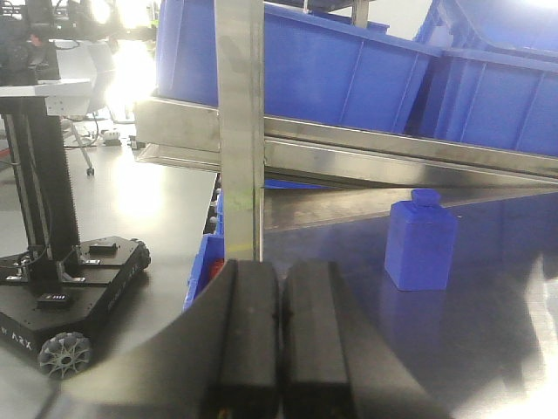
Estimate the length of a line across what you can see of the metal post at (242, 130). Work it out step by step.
True size ≈ 6.1 cm
Opposite edges: (220, 130), (262, 130)
Size in the image = 262 - 220 = 42 px
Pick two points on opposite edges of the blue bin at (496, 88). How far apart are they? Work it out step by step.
True size ≈ 15.1 cm
Opposite edges: (487, 146), (502, 54)
Size in the image = √((502 - 487)² + (146 - 54)²) = 93 px
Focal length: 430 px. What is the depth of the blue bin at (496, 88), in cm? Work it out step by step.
Distance = focal length × true size / size in the image = 430 × 15.1 / 93 = 69.8 cm
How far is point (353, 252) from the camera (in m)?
0.461
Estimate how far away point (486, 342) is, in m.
0.330
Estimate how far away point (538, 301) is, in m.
0.382
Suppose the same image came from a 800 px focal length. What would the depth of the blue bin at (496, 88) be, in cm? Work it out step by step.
Distance = focal length × true size / size in the image = 800 × 15.1 / 93 = 129.9 cm
